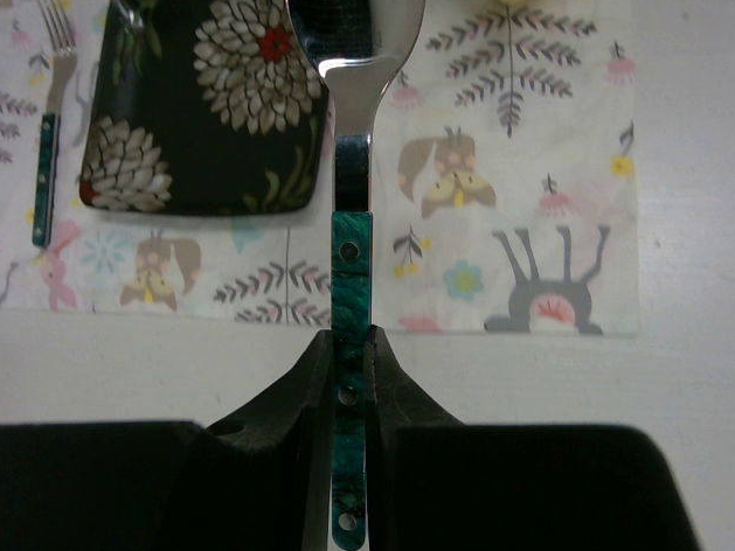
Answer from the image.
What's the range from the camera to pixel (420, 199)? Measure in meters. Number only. 0.317
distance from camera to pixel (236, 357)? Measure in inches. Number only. 13.1
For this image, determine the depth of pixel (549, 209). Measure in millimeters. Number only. 297
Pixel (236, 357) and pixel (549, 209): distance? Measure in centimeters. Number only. 23.8
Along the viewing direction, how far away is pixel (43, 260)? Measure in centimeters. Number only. 37.8
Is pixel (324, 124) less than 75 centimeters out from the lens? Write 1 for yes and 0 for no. 1
